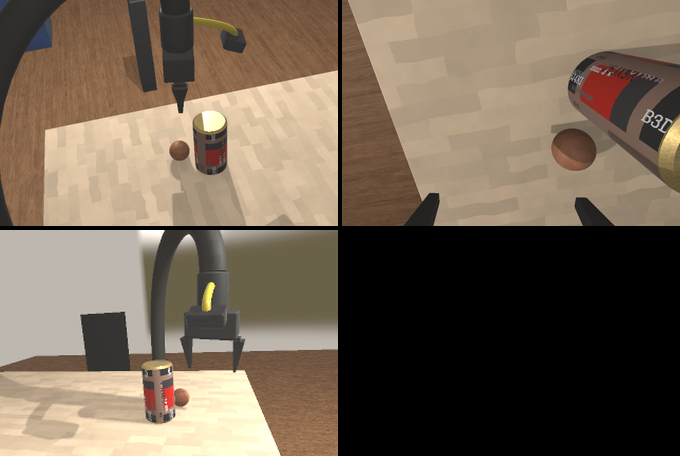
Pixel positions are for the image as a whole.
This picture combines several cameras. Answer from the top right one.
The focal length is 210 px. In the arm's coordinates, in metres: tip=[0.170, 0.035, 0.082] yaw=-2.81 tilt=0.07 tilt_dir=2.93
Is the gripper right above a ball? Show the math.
Ball: at (573, 149)
Spot straight below the gripper: (494, 131)
Offset right in the picture ≈ 0.071 m
Offset up in the picture ≈ 0.001 m
Picture right, in the arm's axes = (cos(yaw), sin(yaw)) = (cos(-2.81), sin(-2.81)) = (-0.946, -0.326)
Picture up, in the arm's axes = (-sin(yaw), cos(yaw)) = (0.326, -0.946)
Move = offset right × picture right + offset up × picture up = 0.071 × (-0.946, -0.326) + 0.001 × (0.326, -0.946) = (-0.067, -0.024) m
Target = tip + move = (0.170, 0.035) + (-0.067, -0.024) = (0.103, 0.011) m
Distance to move = √((-0.067)² + (-0.024)²) = 0.071 m
Lined up (within 0.02 m)? 0.071 ≥ 0.02, so no
